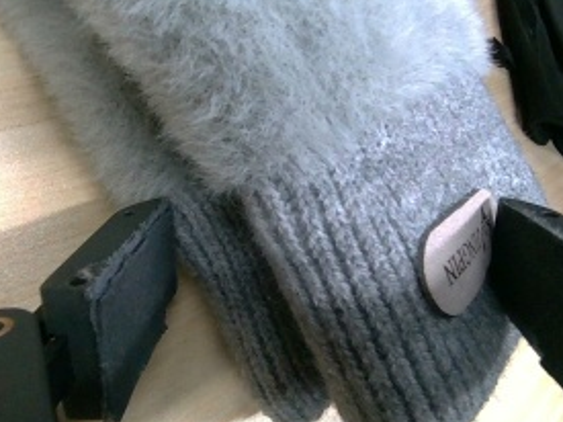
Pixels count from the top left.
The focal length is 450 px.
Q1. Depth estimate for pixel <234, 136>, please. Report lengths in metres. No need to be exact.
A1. ~0.10 metres

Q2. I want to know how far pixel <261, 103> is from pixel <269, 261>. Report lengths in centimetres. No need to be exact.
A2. ~4 centimetres

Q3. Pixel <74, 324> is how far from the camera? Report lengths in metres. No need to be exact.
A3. ~0.06 metres

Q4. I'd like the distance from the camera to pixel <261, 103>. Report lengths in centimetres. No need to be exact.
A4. ~10 centimetres

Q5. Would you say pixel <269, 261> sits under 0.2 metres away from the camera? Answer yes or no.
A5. Yes

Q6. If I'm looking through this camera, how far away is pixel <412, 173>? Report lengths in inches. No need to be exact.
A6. ~4 inches

